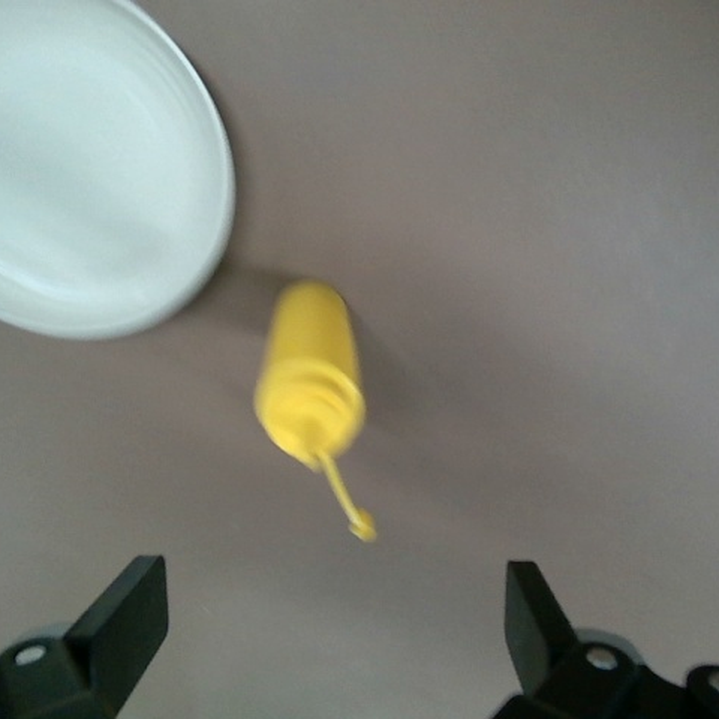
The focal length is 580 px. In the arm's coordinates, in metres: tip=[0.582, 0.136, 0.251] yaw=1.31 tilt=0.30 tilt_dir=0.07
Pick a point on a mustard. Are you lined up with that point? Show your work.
Mustard: at (309, 372)
Where the gripper would land: (327, 378)
Error right in the image: about -0.009 m
Error up in the image: about 0.003 m
Image right, in the arm's axes = (cos(yaw), sin(yaw)) = (cos(1.31), sin(1.31)) = (0.258, 0.966)
Image up, in the arm's axes = (-sin(yaw), cos(yaw)) = (-0.966, 0.258)
Move = error right * image right + error up * image up = -0.009 * (0.258, 0.966) + 0.003 * (-0.966, 0.258) = (-0.005, -0.008) m
Target = tip + move = (0.582, 0.136) + (-0.005, -0.008) = (0.577, 0.128) m
Distance to move = sqrt((-0.005)^2 + (-0.008)^2) = 0.009 m
Lined up (within 0.02 m)? 0.009 < 0.02, so yes
